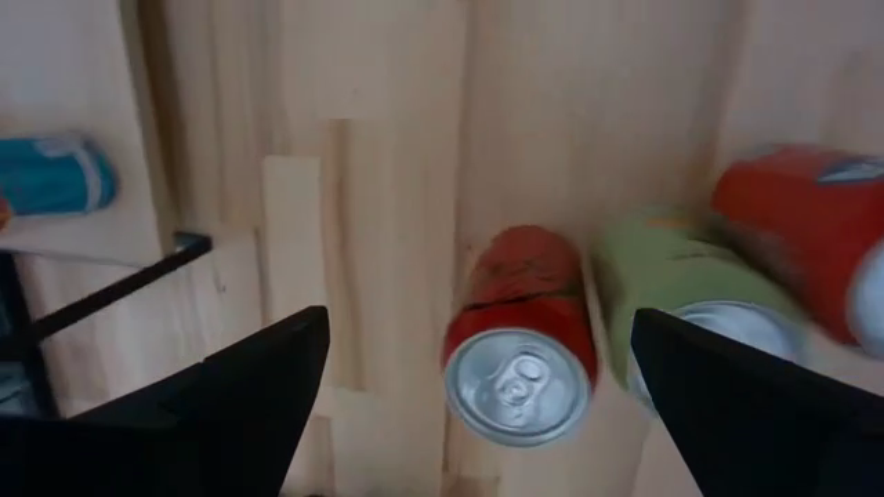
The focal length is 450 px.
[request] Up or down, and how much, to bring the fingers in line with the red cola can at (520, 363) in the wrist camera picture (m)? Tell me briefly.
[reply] Just 0.040 m down.
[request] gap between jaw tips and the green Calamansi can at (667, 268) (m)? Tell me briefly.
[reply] 0.093 m from the fingertips.
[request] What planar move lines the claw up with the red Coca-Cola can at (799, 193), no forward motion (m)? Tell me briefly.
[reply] 0.125 m right and 0.019 m up, roughly.
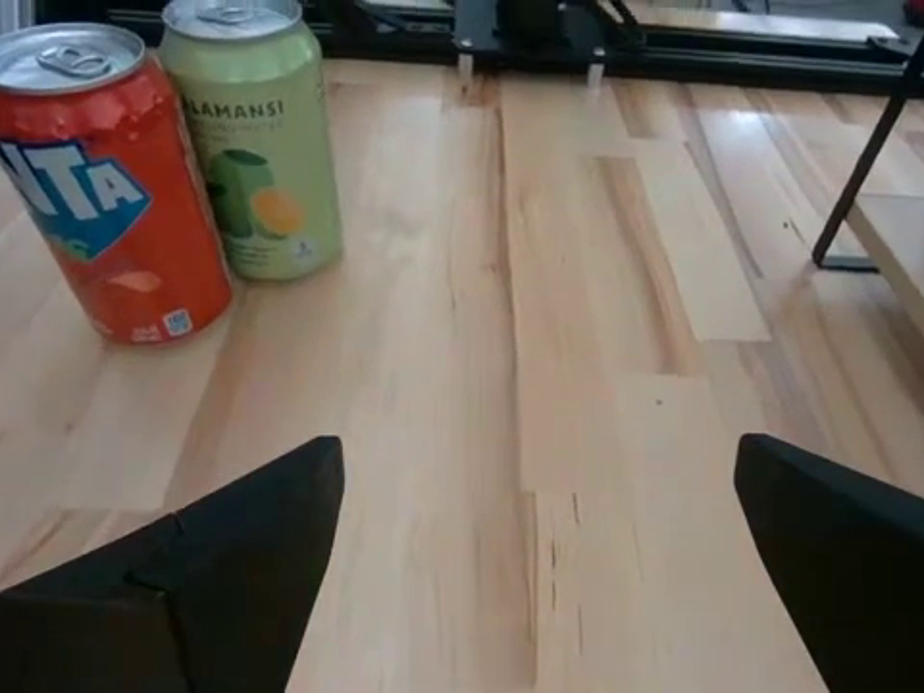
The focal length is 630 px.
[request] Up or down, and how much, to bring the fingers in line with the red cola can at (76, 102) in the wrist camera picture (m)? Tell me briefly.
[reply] Just 0.061 m up.
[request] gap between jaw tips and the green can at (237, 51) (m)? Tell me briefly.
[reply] 0.216 m from the fingertips.
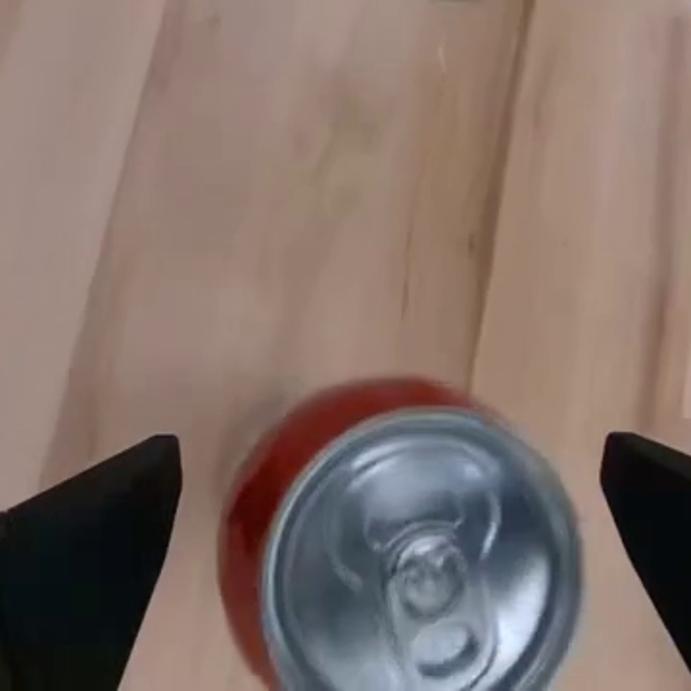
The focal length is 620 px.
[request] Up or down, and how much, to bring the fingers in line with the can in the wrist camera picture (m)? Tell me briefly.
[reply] Just 0.007 m down.
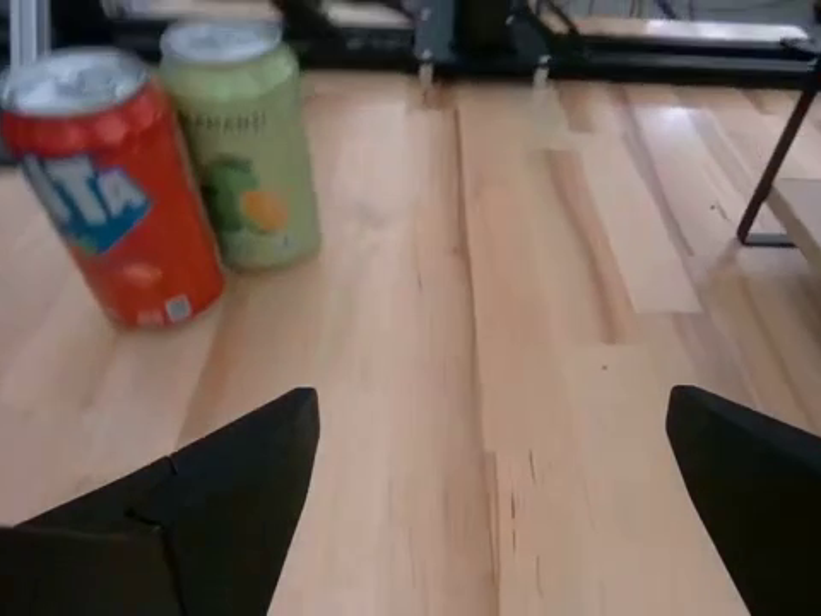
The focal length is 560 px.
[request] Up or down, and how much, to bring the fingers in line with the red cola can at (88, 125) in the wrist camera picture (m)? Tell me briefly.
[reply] Just 0.049 m up.
